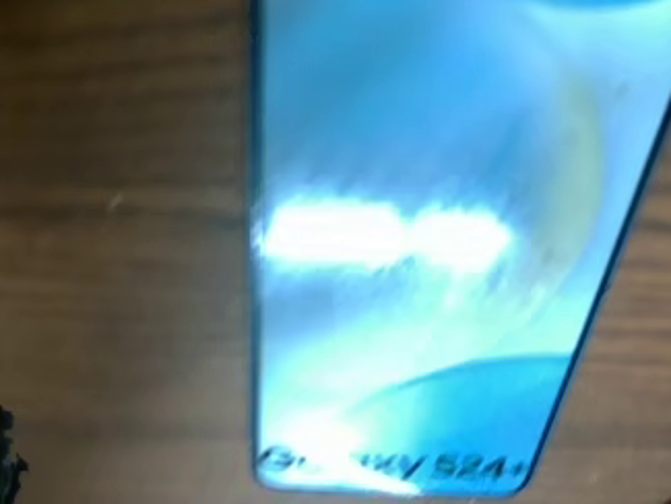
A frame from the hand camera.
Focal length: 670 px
What distance is the spot at [655, 112] from the camera at? Tell me briefly.
Answer:
It's about 11.7 cm away.
So how far is the spot at [38, 288] from the spot at [655, 112]? Tell me briefly.
Answer:
The distance is about 13.3 cm.
How far away from the viewer does the spot at [347, 331] sit? Tell me briefly.
Answer:
Somewhere near 15.1 cm.
distance camera the spot at [548, 38]
Tell me briefly.
Answer:
The camera is 10.9 cm from the spot at [548, 38].
Which one is closer up, the spot at [38, 288] or the spot at [657, 426]? Tell me briefly.
Answer:
The spot at [38, 288] is nearer the lens.
how far away is the spot at [360, 455] from the camera in this shot
Tell me briefly.
Answer:
That's 17.7 cm.
How far into the scene is the spot at [496, 399], counting from the camera? Tell me briefly.
Answer:
16.4 cm or so.
